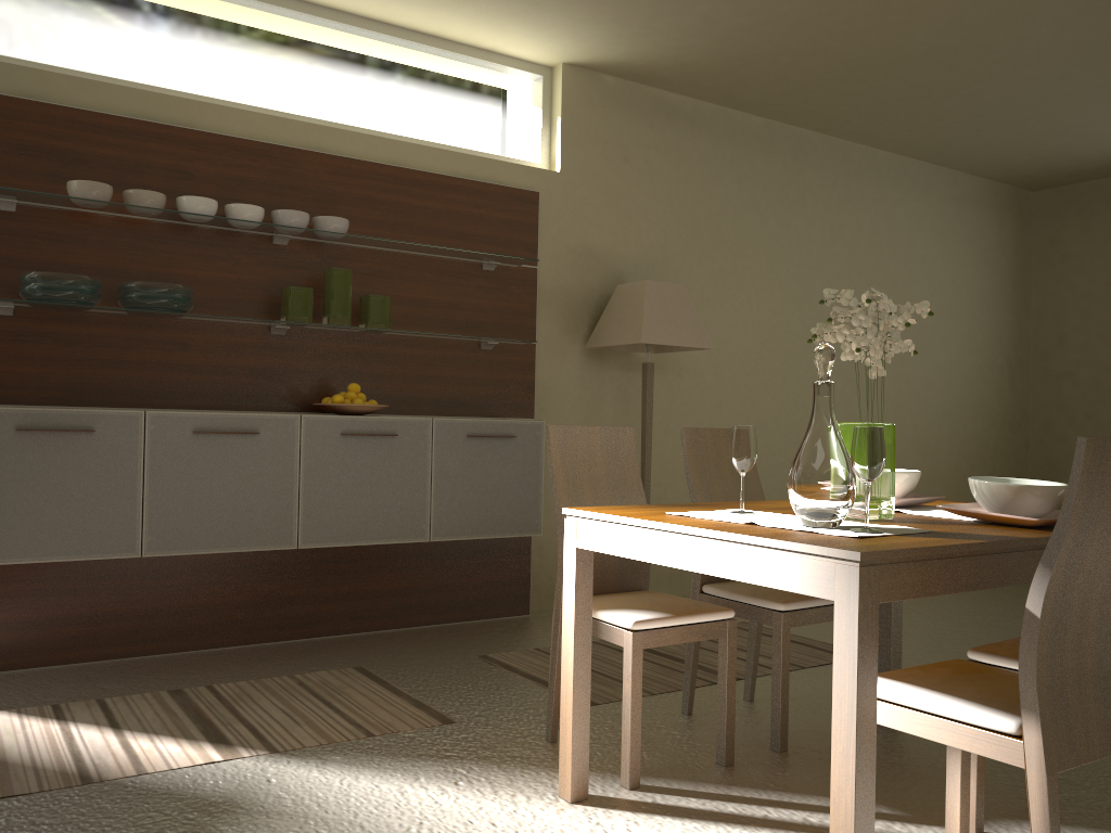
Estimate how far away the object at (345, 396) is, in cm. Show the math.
Edge pixels: (320, 401), (377, 401)
Real size ≈ 25.7 cm
Size in the image = 377 - 320 = 57 px
Focal length ≈ 960 px
Depth = focal length × real size / size in the image = 960 × 25.7 / 57 = 432.8 cm
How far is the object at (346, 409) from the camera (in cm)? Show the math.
Edge pixels: (312, 405), (388, 407)
Real size ≈ 34.2 cm
Size in the image = √((388 - 312)² + (407 - 405)²) = 76 px
Depth = focal length × real size / size in the image = 960 × 34.2 / 76 = 432.0 cm
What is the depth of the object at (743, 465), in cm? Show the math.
Edge pixels: (744, 426), (744, 513)
Real size ≈ 23.2 cm
Size in the image = 513 - 426 = 87 px
Depth = focal length × real size / size in the image = 960 × 23.2 / 87 = 256.0 cm
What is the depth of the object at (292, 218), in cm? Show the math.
Edge pixels: (271, 215), (309, 220)
Real size ≈ 16.9 cm
Size in the image = √((309 - 271)² + (220 - 215)²) = 38 px
Depth = focal length × real size / size in the image = 960 × 16.9 / 38 = 426.9 cm
